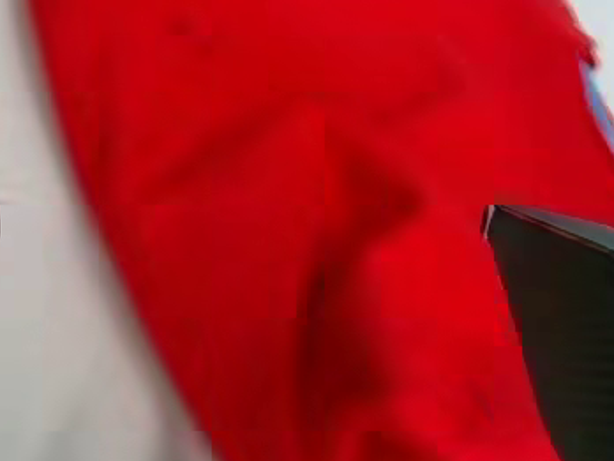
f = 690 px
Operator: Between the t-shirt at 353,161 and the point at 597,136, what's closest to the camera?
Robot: The t-shirt at 353,161.
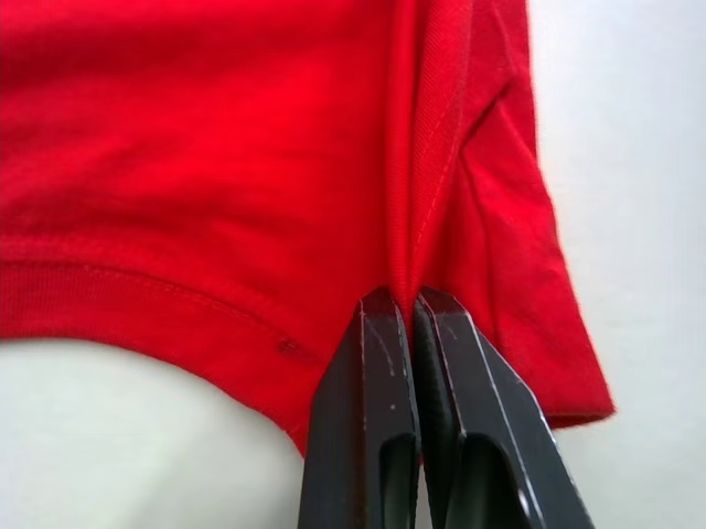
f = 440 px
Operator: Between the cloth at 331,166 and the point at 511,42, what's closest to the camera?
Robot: The cloth at 331,166.
